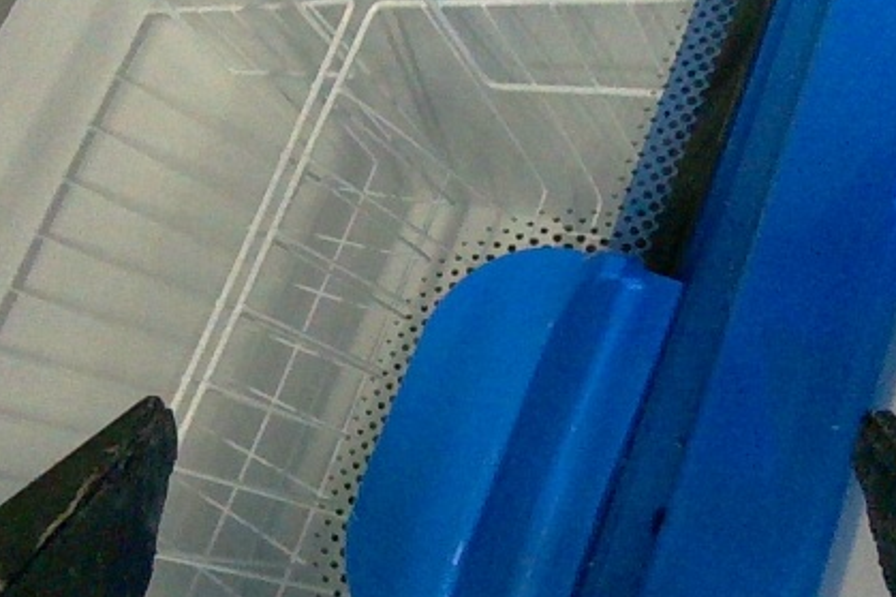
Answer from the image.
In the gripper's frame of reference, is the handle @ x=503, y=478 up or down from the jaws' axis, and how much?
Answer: 1.0 inches down
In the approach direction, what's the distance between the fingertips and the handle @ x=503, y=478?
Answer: about 0.7 inches
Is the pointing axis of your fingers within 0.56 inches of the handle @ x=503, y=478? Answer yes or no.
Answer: no
